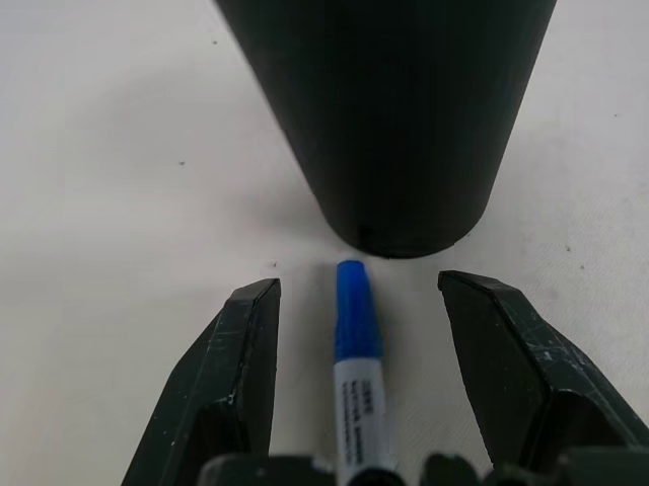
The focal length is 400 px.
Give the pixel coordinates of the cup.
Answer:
[391, 111]

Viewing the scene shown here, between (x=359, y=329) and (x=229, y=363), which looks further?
(x=359, y=329)

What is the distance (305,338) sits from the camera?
12.2 centimetres

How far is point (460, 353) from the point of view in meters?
0.093

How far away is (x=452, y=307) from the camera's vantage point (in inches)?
3.86

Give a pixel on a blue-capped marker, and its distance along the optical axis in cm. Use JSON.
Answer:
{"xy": [357, 374], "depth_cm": 10.3}

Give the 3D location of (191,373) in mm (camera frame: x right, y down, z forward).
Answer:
(-22, 21, 64)

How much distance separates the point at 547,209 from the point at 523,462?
92 millimetres

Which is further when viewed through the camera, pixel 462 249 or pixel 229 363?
pixel 462 249

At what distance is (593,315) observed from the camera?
4.47 inches

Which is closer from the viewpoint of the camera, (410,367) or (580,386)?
(580,386)

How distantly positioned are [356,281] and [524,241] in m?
0.057

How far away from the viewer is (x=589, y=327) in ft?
0.368

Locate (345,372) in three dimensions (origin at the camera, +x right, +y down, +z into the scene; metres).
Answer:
(0.005, 0.033, 0.104)

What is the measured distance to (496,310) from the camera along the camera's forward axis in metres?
0.075

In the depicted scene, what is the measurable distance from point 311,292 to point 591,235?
9.1 cm

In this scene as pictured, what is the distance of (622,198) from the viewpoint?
129 millimetres

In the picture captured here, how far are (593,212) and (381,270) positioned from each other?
7.2 cm

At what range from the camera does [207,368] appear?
0.065 metres
